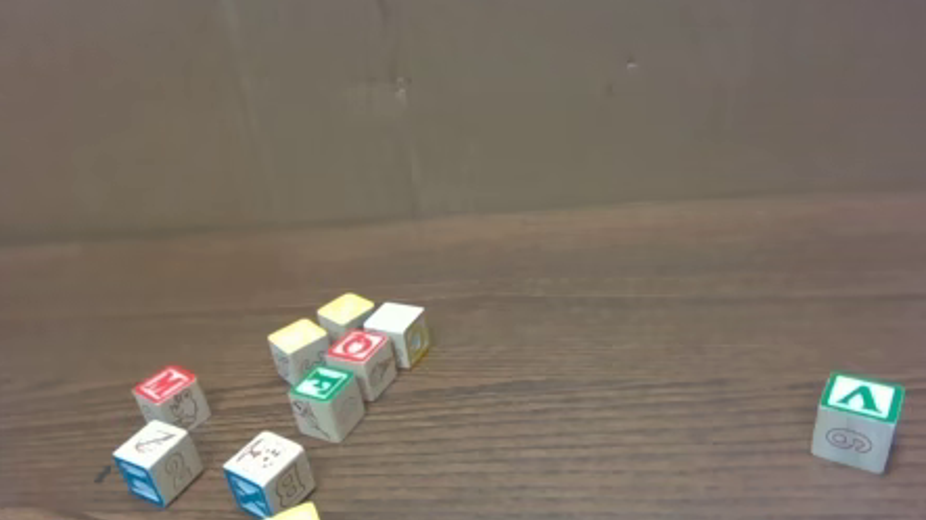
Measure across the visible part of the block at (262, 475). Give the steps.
Real size ≈ 4.2 cm
Opposite edges: (232, 491), (307, 454)
Size in pixels = sqrt((307 - 232)^2 + (491 - 454)^2) = 84 px
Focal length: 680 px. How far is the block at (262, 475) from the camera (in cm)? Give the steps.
Distance = focal length * real size / size in pixels = 680 * 4.2 / 84 = 34.0 cm
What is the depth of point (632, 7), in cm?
51.4
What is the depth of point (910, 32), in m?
0.480
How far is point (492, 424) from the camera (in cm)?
37.7
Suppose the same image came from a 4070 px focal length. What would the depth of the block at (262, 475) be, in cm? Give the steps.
Distance = focal length * real size / size in pixels = 4070 * 4.2 / 84 = 203.5 cm
